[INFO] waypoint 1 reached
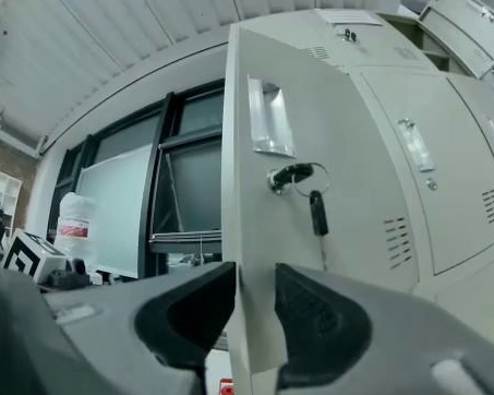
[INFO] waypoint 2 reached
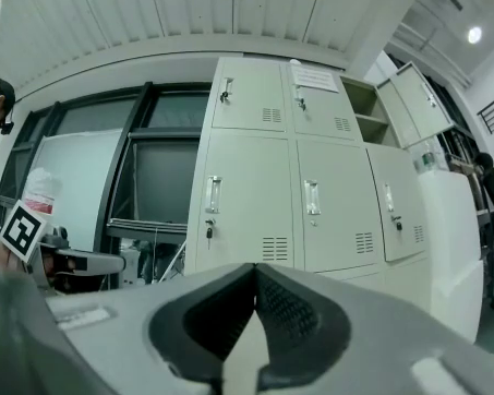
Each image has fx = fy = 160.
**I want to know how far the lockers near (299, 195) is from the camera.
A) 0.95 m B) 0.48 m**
B

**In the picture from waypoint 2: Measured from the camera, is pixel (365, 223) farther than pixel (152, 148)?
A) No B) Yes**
A

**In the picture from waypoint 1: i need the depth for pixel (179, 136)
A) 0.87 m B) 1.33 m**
B

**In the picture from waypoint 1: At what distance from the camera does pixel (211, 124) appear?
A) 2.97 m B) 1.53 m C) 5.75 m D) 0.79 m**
B

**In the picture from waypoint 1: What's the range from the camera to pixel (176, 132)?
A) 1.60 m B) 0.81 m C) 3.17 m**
A

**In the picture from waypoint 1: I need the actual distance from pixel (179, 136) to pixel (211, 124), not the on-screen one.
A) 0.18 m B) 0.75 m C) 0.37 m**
C

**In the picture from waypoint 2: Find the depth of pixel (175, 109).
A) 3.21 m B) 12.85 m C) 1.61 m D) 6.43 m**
C

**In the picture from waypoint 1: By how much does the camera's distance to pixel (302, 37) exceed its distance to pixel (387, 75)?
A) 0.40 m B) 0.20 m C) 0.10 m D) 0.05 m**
C

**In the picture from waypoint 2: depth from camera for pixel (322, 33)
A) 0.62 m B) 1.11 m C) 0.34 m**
B

